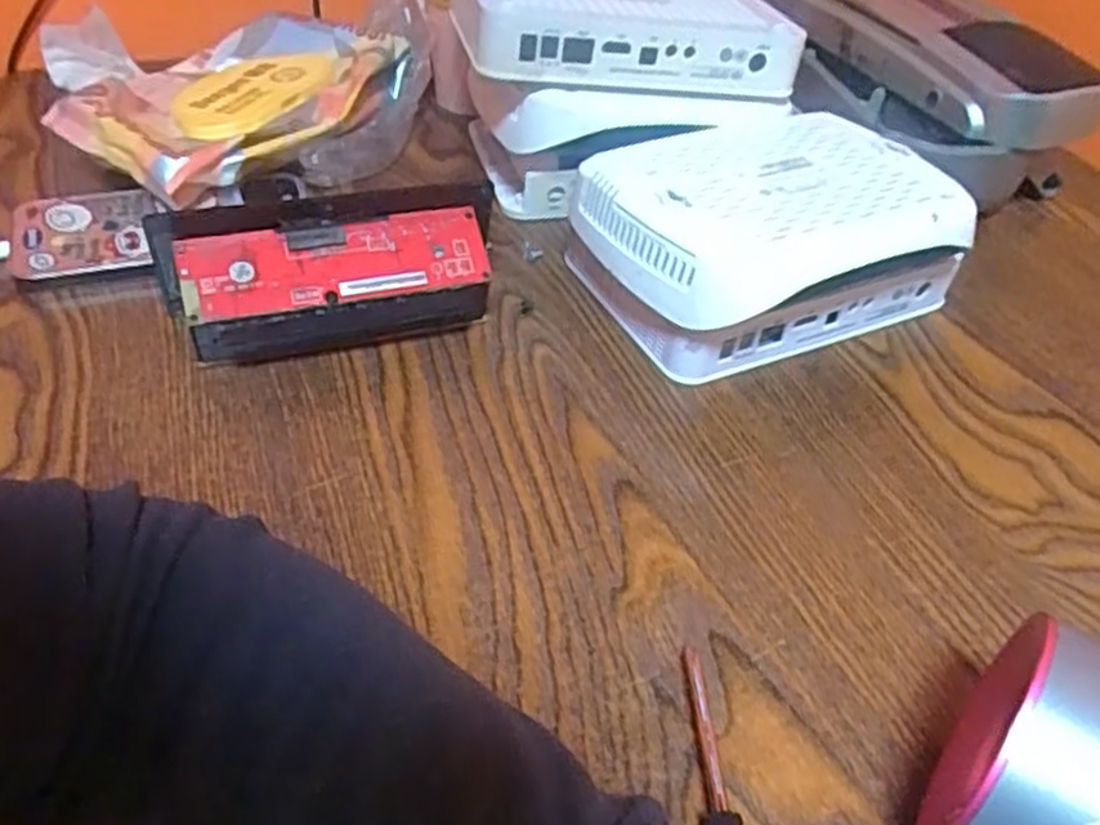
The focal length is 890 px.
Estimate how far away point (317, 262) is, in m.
0.40
